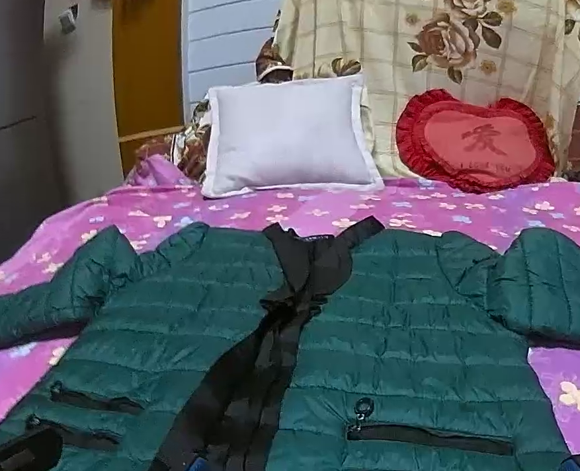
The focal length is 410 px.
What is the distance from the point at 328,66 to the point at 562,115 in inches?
26.26

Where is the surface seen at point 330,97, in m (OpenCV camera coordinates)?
(0.089, -0.367, 1.033)

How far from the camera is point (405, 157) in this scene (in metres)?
1.113

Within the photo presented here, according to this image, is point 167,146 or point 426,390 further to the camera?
point 167,146

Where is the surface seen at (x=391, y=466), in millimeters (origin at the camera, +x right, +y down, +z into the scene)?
(57, 136, 208)

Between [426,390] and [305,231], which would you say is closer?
[426,390]

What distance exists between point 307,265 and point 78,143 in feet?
5.650

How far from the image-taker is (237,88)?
1.097m

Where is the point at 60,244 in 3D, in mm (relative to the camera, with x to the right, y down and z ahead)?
(-489, -14, 774)

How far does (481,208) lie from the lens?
0.761 meters

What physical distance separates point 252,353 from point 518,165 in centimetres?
97.8

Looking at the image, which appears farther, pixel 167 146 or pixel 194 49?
pixel 194 49

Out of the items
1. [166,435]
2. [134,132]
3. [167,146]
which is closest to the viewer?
[166,435]

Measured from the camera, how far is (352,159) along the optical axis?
38.29 inches

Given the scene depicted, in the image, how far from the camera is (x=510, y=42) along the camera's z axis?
0.975 meters

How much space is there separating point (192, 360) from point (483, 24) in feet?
3.762

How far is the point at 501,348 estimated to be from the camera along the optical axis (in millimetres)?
305

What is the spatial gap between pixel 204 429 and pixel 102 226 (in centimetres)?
65.7

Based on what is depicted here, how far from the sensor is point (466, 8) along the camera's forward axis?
971mm

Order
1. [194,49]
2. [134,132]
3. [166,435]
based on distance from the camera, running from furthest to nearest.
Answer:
[134,132] > [194,49] > [166,435]

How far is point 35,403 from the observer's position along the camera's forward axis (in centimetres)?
30.1

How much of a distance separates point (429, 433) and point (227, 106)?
1.012 meters

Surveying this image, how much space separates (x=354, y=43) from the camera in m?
1.091
